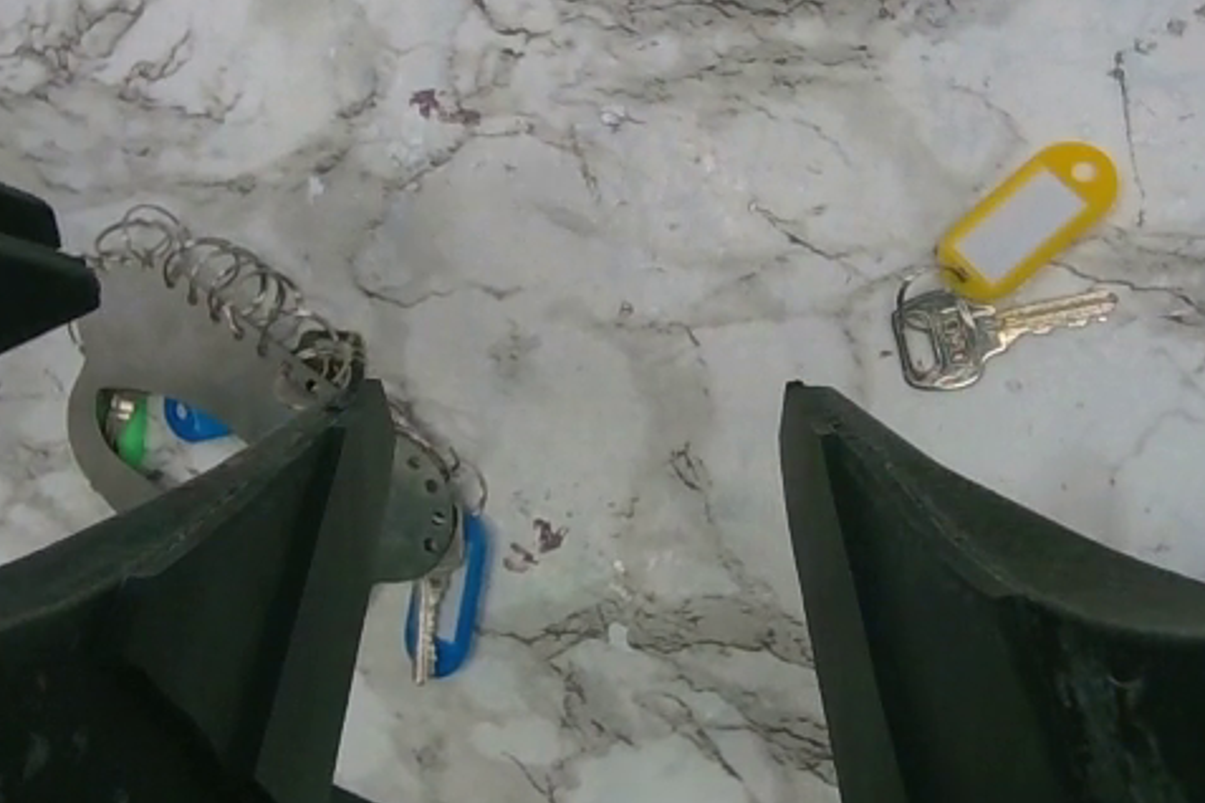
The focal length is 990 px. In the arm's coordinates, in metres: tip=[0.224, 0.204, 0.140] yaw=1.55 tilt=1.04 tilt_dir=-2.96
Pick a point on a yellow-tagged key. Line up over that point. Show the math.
Yellow-tagged key: at (1057, 195)
Going straight down, the gripper lands at: (752, 414)
Gap right in the picture ≈ 0.079 m
Gap up in the picture ≈ 0.053 m
Picture right, in the arm's axes = (cos(yaw), sin(yaw)) = (cos(1.55), sin(1.55)) = (0.021, 1.000)
Picture up, in the arm's axes = (-sin(yaw), cos(yaw)) = (-1.000, 0.021)
Move = gap right × picture right + gap up × picture up = 0.079 × (0.021, 1.000) + 0.053 × (-1.000, 0.021) = (-0.051, 0.080) m
New position = tip + move = (0.224, 0.204) + (-0.051, 0.080) = (0.173, 0.284) m
Distance to move = √((-0.051)² + 0.080²) = 0.095 m
Lined up before moving (within 0.02 m)? 0.095 ≥ 0.02, so no
